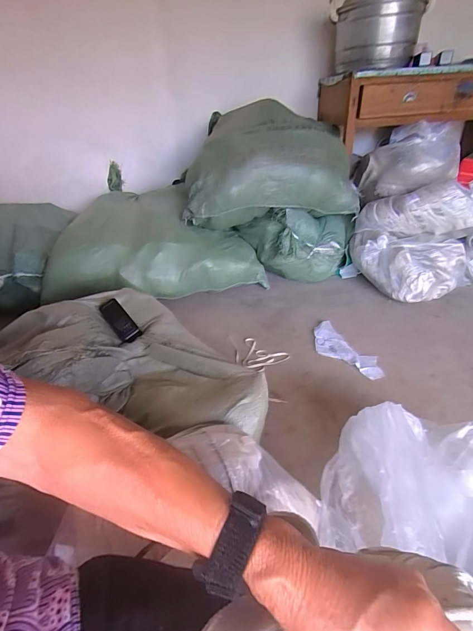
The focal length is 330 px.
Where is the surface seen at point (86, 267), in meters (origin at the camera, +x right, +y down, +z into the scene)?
(-0.585, -0.186, 1.275)

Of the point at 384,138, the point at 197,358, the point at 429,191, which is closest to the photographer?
the point at 197,358

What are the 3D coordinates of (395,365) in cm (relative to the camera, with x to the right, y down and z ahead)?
(51.0, 16.1, 105.1)

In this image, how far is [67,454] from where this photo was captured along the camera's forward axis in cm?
20.4

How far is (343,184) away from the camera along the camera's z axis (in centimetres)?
139.1

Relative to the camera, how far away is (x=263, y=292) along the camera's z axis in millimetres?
1486

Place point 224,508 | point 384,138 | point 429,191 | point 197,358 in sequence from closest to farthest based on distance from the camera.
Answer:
point 224,508
point 197,358
point 429,191
point 384,138

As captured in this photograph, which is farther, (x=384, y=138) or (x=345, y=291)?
(x=384, y=138)

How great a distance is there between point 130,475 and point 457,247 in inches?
58.96

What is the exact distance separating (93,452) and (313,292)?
1344 mm

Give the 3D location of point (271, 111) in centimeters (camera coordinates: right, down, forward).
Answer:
(15.4, -88.5, 142.3)

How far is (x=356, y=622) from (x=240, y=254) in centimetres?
131.5

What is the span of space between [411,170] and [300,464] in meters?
1.30

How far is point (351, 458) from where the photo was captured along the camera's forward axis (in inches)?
27.58

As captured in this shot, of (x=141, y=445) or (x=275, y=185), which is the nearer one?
(x=141, y=445)

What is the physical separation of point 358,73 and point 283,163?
59.8cm

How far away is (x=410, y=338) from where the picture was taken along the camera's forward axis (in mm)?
1119

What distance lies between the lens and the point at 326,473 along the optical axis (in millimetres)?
713

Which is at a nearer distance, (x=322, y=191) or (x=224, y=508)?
(x=224, y=508)

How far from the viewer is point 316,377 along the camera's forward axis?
3.325 ft

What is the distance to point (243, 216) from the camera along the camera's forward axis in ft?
4.71

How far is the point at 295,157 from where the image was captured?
1.37 m

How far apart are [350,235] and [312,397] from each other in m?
0.95
